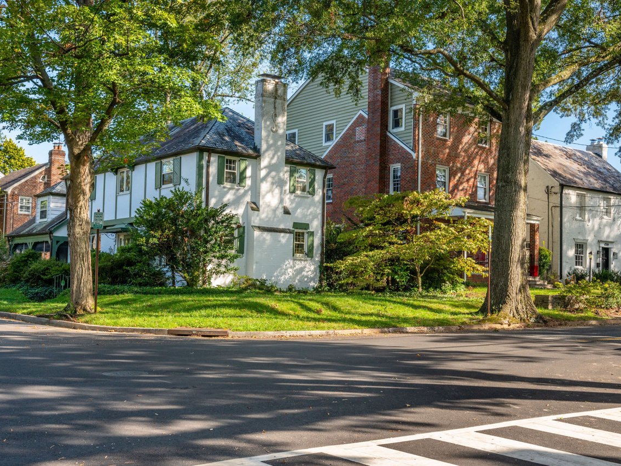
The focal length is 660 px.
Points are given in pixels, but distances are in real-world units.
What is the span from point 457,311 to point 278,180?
41.3 feet

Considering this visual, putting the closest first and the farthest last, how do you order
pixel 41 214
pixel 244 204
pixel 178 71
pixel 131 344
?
pixel 131 344 < pixel 178 71 < pixel 244 204 < pixel 41 214

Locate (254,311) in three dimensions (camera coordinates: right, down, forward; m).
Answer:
(-1.64, 2.30, 19.39)

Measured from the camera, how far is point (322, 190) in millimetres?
33995

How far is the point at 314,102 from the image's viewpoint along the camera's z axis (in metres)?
41.7

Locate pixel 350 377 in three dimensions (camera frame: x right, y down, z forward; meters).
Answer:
(0.60, 2.15, 9.90)

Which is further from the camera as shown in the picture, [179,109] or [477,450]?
[179,109]

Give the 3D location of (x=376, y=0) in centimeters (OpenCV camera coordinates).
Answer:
(205, -716, 2046)

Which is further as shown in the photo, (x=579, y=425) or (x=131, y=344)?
(x=131, y=344)

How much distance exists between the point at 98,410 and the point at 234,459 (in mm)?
2369

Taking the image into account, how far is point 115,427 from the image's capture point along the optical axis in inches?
253

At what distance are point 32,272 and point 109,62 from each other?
1663cm

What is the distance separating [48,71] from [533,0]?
1468 cm

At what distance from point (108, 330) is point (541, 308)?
53.4 ft

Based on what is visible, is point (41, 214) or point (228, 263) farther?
point (41, 214)

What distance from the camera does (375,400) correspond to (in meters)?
8.22

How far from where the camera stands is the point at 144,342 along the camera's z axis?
14.4 meters

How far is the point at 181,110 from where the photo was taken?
19.0 m

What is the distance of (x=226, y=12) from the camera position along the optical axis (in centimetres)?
2060

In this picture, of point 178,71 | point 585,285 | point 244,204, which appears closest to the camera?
point 178,71

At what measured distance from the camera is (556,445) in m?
6.12

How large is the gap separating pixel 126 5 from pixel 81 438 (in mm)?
14520

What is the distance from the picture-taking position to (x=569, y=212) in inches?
1646
